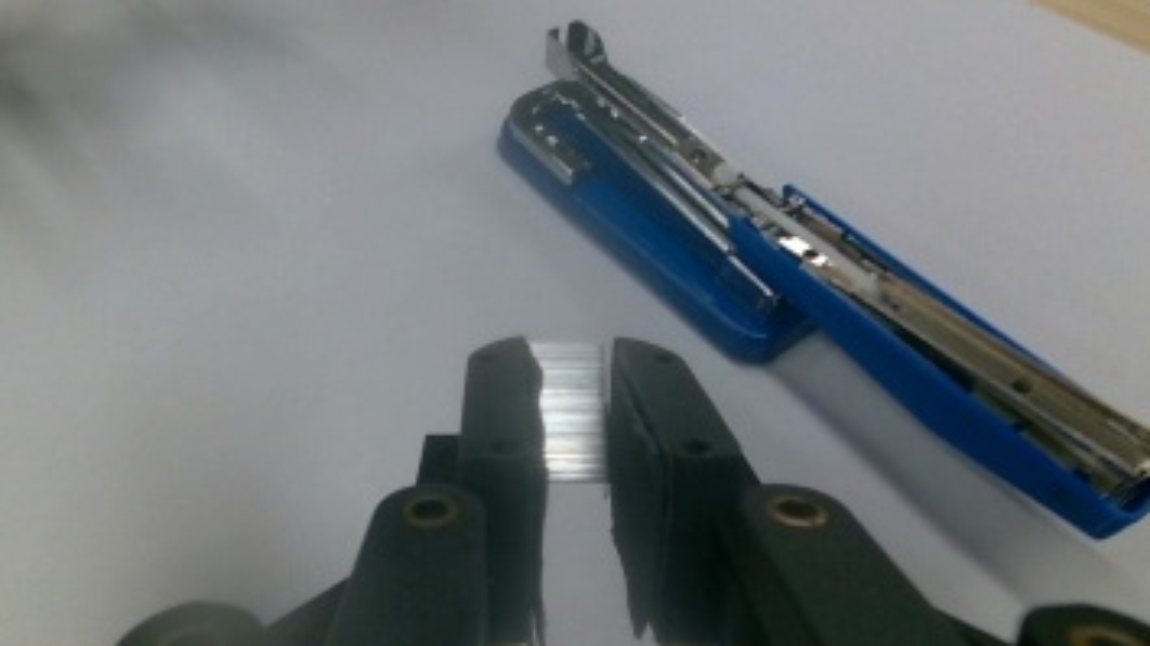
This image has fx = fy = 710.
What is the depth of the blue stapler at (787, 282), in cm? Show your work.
Real size ~ 21.3 cm
Edge pixels: (523, 94), (1126, 524)
Size in the image = sqrt((1126 - 523)**2 + (524 - 94)**2) = 741 px
Depth = focal length * real size / size in the image = 710 * 21.3 / 741 = 20.4 cm
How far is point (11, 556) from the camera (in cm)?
18.0
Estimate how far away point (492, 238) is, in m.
0.242
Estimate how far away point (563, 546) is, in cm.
17.9
